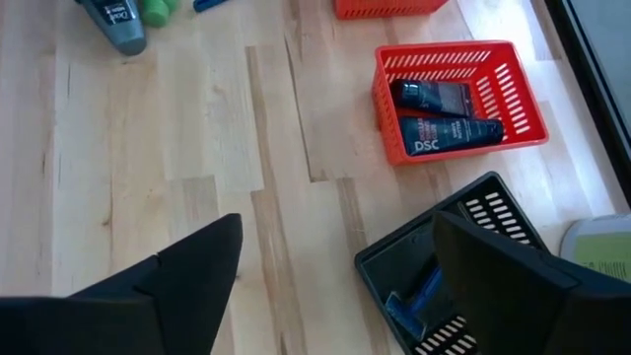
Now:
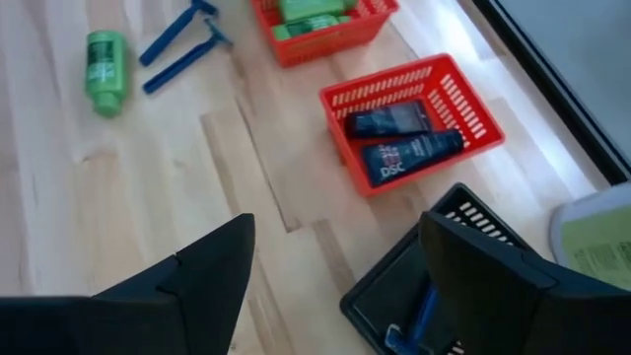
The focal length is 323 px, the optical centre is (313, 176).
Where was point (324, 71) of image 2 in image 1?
[379, 32]
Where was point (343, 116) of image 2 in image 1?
[390, 81]
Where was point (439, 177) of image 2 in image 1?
[468, 164]
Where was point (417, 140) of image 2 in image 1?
[458, 122]
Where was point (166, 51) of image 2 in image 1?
out of view
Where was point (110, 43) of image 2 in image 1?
out of view
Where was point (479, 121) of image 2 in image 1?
[525, 117]
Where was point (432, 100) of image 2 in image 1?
[480, 86]
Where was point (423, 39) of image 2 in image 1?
[484, 24]
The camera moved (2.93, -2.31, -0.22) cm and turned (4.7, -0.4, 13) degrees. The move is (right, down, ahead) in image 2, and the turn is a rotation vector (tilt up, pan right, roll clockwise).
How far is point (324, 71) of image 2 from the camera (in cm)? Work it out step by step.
Match in image 1: (379, 32)
Lens distortion: small
With the camera's turn undone = (379, 32) rotated by (-4.7, 0.4, -13) degrees = (349, 51)
Shift in x = 349 - 324 = 25 px
Pixels from centre = 349 - 313 = 36 px
Depth = (focal length × move right - pixels from centre × move ahead) / shift = (323 × 2.93 - 36 × (-0.22)) / 25 = (946.39 - (-7.92)) / 25 = 954.31 / 25 = 38.2 cm
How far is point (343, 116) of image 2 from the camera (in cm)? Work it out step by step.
Match in image 1: (390, 81)
Lens distortion: small
With the camera's turn undone = (390, 81) rotated by (-4.7, 0.4, -13) degrees = (371, 94)
Shift in x = 371 - 343 = 28 px
Pixels from centre = 371 - 313 = 58 px
Depth = (focal length × move right - pixels from centre × move ahead) / shift = (323 × 2.93 - 58 × (-0.22)) / 28 = (946.39 - (-12.76)) / 28 = 959.15 / 28 = 34.3 cm
